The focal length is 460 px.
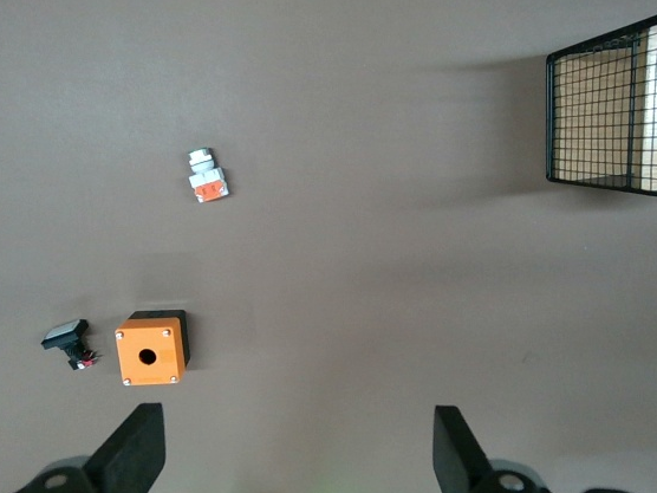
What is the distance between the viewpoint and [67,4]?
0.53 meters

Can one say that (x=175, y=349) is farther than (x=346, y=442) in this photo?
No

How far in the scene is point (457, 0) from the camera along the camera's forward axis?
0.56 m

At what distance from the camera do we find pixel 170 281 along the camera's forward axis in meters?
0.61

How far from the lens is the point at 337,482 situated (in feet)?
2.27

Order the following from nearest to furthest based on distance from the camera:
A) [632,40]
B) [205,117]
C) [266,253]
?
[632,40]
[205,117]
[266,253]

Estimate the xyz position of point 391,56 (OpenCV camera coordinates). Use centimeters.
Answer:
(7.7, -23.2, 56.4)

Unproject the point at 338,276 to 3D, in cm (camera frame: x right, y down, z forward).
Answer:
(1.3, 4.0, 62.1)

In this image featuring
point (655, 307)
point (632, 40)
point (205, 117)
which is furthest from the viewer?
point (655, 307)

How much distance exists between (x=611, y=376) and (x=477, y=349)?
216mm

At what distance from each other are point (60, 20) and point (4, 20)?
0.207 feet

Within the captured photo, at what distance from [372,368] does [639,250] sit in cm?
41.0

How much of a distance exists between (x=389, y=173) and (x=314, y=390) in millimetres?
324

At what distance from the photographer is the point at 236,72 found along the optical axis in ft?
1.83

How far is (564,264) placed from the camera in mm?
636

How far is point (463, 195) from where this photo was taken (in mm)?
607

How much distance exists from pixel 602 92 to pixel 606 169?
82 millimetres

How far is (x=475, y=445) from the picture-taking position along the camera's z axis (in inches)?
4.87

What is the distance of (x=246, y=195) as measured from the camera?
59.1cm

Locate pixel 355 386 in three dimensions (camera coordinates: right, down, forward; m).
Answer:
(0.038, 0.202, 0.658)

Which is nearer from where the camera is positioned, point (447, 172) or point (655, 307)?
point (447, 172)

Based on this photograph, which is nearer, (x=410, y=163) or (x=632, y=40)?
(x=632, y=40)

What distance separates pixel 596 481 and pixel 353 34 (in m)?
0.77
